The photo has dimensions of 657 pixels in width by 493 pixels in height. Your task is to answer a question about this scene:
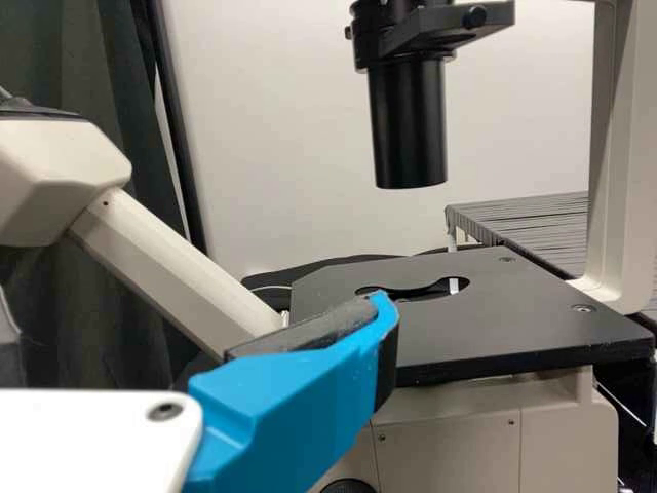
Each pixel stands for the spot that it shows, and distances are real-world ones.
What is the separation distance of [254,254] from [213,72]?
1.518 ft

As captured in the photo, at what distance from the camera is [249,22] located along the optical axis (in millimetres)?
1092

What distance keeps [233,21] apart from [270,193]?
413 millimetres

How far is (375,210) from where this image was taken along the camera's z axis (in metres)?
1.19

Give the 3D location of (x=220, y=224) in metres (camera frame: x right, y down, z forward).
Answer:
(-0.276, -0.048, 1.213)

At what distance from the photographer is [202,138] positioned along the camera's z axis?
1162 mm

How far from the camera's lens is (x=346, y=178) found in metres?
1.18

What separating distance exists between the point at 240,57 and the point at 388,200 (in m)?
0.50

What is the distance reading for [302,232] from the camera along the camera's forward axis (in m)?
1.21

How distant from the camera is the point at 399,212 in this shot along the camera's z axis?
1.19 m

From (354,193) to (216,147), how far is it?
1.211 ft

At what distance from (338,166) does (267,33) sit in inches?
13.93

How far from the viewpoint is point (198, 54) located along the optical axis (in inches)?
43.93

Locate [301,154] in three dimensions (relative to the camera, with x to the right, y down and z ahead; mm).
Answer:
(-60, -222, 1163)

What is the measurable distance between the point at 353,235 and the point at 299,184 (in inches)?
7.67

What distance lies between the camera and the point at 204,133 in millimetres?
1159

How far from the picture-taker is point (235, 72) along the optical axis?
1122 millimetres

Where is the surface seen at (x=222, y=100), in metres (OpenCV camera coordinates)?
(-0.253, -0.350, 1.138)
